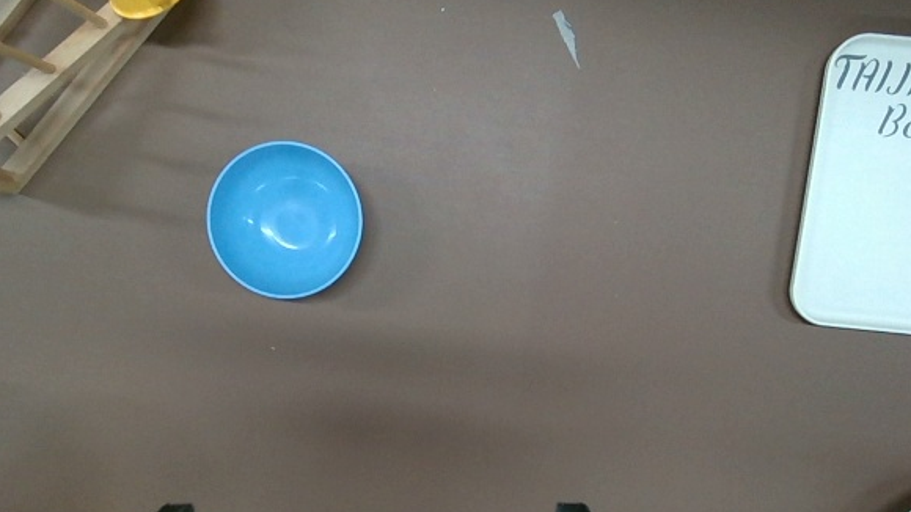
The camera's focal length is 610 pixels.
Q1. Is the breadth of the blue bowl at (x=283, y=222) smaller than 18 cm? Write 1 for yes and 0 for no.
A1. 1

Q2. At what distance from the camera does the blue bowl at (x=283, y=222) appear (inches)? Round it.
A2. 22 in

